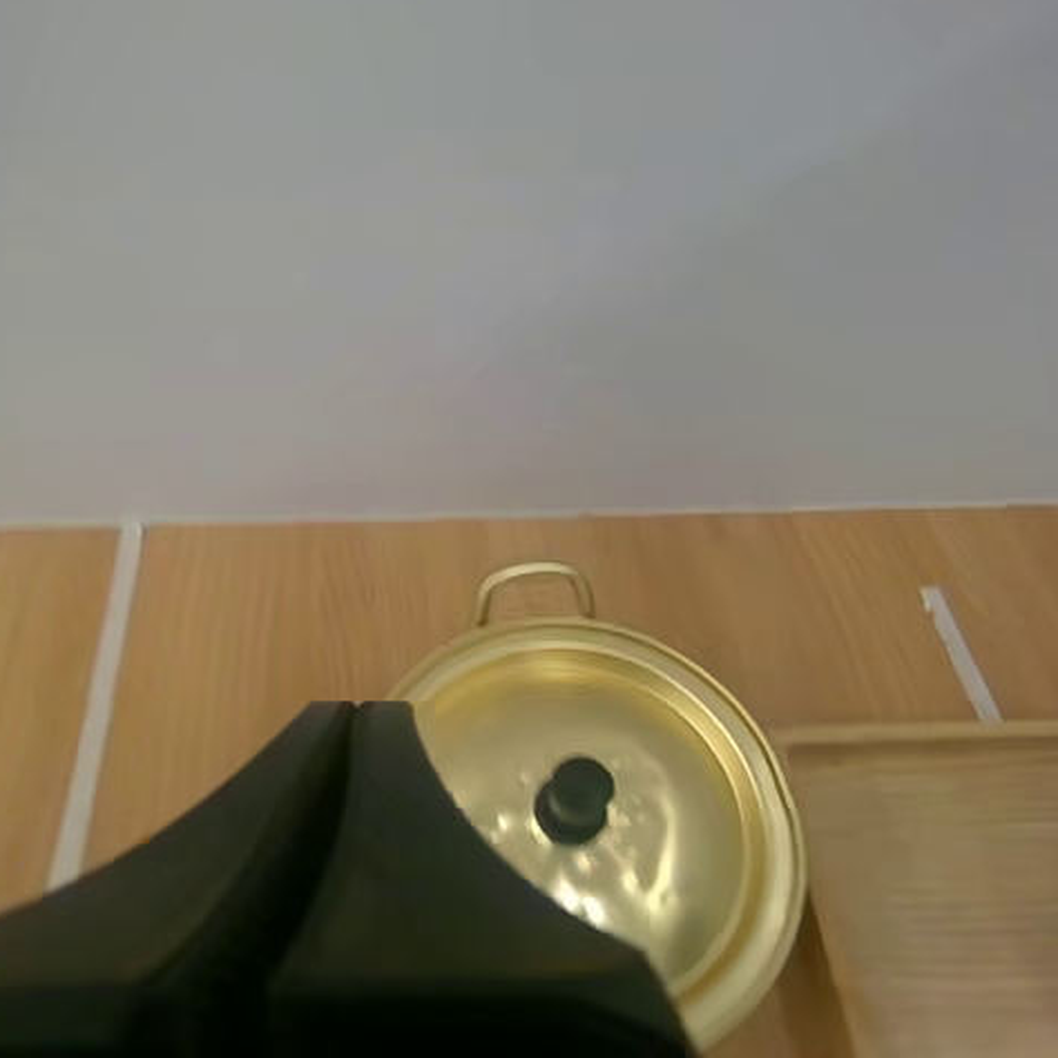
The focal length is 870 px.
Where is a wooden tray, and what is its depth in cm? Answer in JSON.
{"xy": [978, 855], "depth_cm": 38.6}
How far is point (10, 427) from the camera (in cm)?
43.3
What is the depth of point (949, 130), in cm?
33.5
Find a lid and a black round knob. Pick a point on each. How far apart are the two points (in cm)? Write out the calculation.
Lid: pixel (597, 755), depth ≈ 34.2 cm
Black round knob: pixel (572, 802), depth ≈ 30.4 cm
Gap in the image plane ≈ 1.6 cm
Depth gap = 34.2 − 30.4 = 3.8 cm
Distance = √(gap in the image plane² + depth gap²) = √(1.6² + 3.8²) = 4.1 cm
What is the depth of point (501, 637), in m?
0.38
